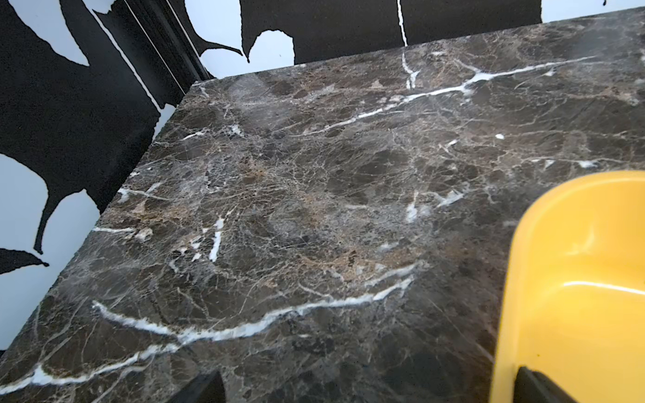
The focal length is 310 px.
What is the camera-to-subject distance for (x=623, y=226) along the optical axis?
0.126 meters

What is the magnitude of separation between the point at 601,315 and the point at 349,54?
1.233 feet

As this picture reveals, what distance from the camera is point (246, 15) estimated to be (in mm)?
411

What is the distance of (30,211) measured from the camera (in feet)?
0.963

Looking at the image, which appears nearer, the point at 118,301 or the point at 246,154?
the point at 118,301

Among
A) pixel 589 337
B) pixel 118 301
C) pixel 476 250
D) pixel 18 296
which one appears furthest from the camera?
pixel 18 296

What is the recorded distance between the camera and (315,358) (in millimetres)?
171

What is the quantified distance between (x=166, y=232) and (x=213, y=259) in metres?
0.061

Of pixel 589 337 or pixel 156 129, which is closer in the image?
pixel 589 337

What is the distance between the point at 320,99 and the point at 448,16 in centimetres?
18.6

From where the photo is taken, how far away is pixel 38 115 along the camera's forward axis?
1.013ft

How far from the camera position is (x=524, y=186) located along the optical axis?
19.8cm

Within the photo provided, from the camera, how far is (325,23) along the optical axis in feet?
1.298

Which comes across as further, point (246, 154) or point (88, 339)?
point (246, 154)

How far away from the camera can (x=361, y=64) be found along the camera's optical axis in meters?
0.366

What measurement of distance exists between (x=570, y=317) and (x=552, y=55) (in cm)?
25.5

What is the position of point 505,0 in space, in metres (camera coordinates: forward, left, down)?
(0.337, -0.211, -0.216)

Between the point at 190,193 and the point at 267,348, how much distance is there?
0.541ft

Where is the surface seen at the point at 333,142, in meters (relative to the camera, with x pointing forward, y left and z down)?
(0.287, -0.011, -0.050)

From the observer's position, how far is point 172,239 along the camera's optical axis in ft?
0.871

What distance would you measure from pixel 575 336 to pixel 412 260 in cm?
8.9

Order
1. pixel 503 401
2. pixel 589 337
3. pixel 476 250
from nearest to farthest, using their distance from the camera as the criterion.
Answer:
pixel 503 401 < pixel 589 337 < pixel 476 250

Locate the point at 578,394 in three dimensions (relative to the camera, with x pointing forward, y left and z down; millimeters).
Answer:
(121, -112, 79)
